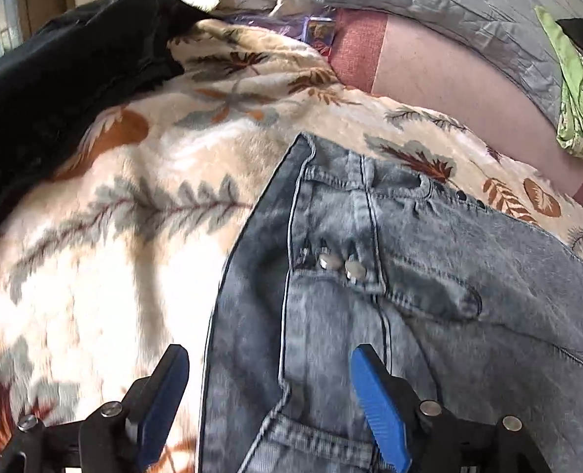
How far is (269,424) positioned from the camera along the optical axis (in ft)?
0.43

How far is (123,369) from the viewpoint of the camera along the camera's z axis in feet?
0.45

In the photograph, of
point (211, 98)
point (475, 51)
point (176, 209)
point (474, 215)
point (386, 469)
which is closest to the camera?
point (386, 469)

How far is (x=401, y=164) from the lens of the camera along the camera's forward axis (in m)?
0.35

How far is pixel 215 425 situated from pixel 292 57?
0.54 m

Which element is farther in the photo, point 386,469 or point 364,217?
point 364,217

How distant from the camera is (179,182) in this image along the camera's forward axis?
246mm

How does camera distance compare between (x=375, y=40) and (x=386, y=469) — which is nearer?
(x=386, y=469)

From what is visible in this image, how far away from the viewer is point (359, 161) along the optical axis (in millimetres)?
297

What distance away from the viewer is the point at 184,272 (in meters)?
0.19

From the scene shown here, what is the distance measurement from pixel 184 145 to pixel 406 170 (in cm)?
23.4

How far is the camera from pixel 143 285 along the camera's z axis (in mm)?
173

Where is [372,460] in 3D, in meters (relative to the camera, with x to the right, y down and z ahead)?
(0.045, 0.113, 0.120)

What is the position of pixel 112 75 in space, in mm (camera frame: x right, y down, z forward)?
(-214, -209, 289)

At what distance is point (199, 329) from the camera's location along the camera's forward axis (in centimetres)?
16.5

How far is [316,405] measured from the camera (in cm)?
13.8

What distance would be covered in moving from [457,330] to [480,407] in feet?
0.21

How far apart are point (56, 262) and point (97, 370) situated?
94 millimetres

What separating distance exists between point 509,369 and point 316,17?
616 mm

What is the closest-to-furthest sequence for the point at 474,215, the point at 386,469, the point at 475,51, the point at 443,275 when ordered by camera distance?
the point at 386,469 → the point at 443,275 → the point at 474,215 → the point at 475,51

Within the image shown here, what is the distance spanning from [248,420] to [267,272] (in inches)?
3.60

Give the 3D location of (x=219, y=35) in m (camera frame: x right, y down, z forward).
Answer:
(-0.128, -0.399, 0.486)
